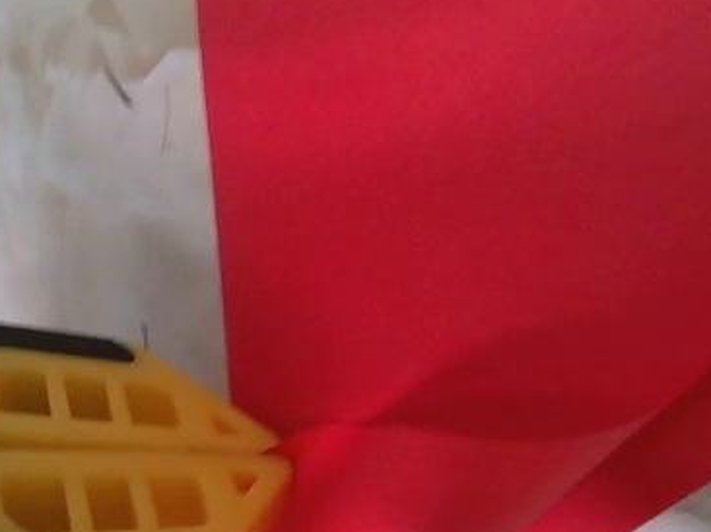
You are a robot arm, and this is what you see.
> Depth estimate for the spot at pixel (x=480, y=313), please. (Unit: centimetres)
About 11.9 cm
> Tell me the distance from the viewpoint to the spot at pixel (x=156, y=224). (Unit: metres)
About 0.162 m
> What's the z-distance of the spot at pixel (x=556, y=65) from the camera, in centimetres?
About 10.9 cm
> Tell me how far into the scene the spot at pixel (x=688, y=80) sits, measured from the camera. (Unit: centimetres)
About 10.0 cm
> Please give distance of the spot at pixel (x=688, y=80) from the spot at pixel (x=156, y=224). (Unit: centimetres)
About 10.5 cm
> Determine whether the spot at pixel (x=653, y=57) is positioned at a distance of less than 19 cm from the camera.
Yep
